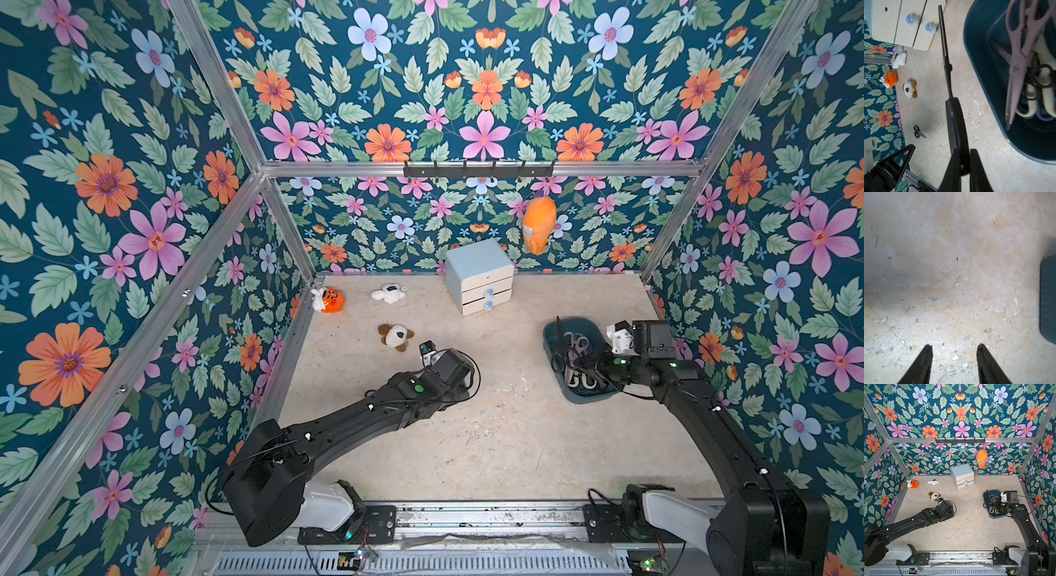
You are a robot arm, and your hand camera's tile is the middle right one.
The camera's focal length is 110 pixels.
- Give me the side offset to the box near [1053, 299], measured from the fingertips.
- Right by 0.234 metres
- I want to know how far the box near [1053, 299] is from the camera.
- 0.260 metres
